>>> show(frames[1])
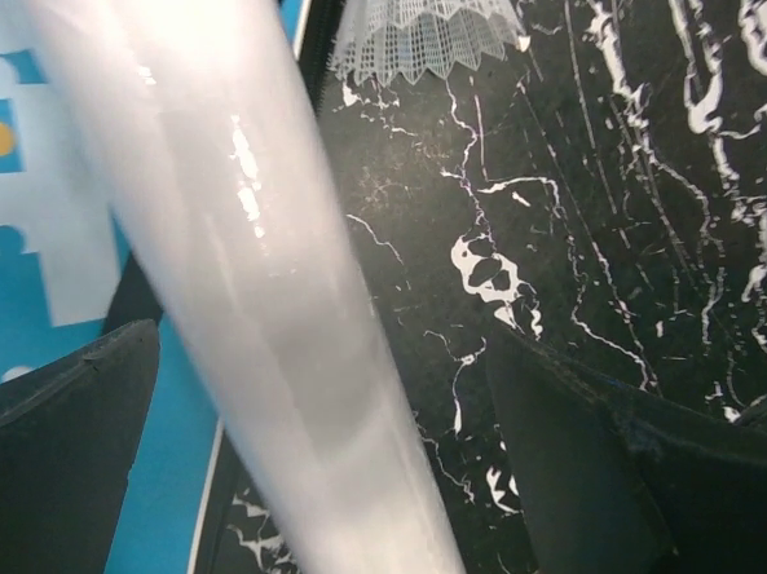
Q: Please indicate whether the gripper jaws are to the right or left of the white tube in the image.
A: right
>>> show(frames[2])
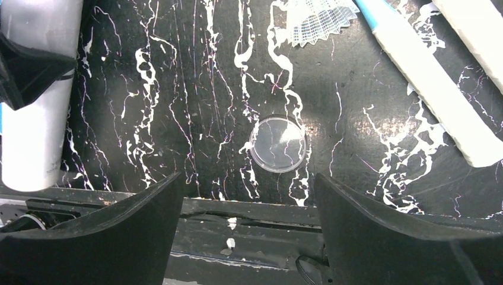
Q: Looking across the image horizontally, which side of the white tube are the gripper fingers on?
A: left
